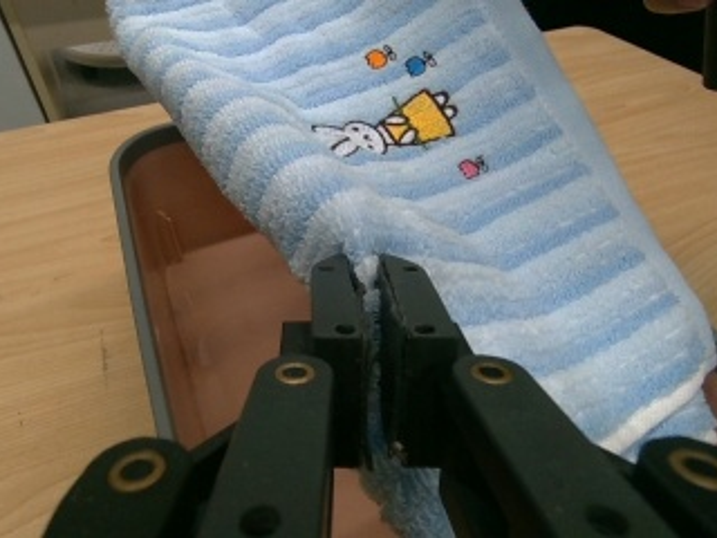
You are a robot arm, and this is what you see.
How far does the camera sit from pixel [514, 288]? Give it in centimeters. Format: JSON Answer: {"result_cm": 17.1}
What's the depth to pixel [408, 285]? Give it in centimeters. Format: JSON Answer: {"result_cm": 9.8}
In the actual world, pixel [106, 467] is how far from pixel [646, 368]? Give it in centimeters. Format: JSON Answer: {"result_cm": 16.7}
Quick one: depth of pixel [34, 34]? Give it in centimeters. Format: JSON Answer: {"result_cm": 110.9}
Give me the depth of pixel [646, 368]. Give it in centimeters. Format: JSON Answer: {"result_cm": 16.6}
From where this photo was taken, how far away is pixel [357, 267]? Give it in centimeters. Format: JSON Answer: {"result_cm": 12.1}
